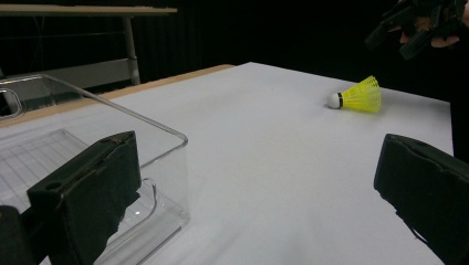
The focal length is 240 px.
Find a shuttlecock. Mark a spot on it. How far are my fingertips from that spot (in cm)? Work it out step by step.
Where the fingertips would meet: at (255, 148), depth ≈ 11.4 cm
Shuttlecock: at (361, 98), depth ≈ 42.0 cm
Ahead = object depth − fingertip depth = 42.0 − 11.4 = 30.6 cm
Right of the fingertips ≈ 21.3 cm
Down from the fingertips ≈ -6.7 cm
Distance = √(ahead² + right² + down²) = √(30.6² + 21.3² + (-6.7)²) = 37.9 cm
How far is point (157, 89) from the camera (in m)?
0.477
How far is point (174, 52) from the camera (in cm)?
185.1
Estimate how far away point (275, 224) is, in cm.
20.5
